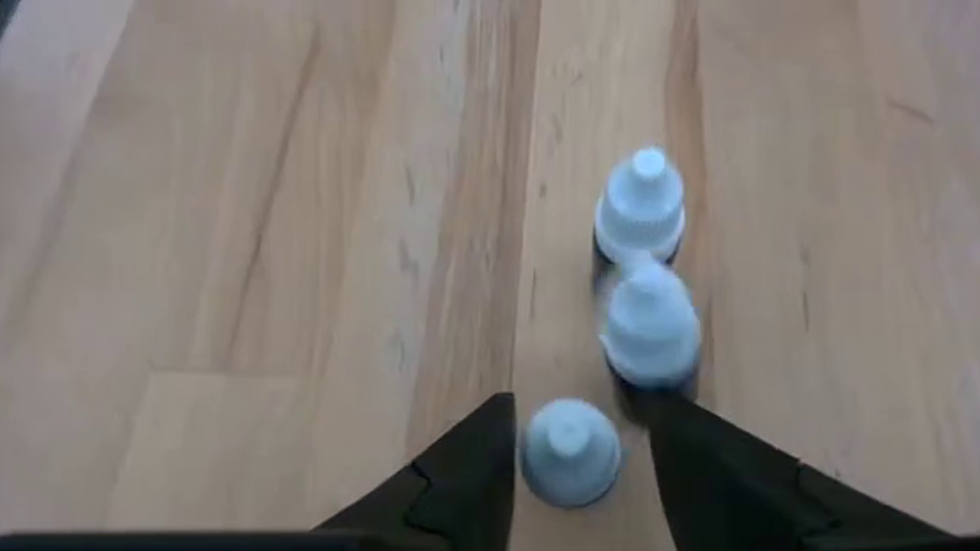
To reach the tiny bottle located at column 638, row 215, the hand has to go right.
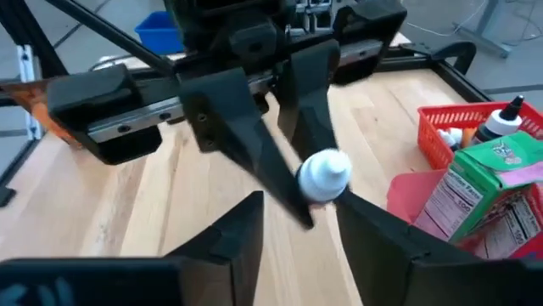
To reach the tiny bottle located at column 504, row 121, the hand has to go right.
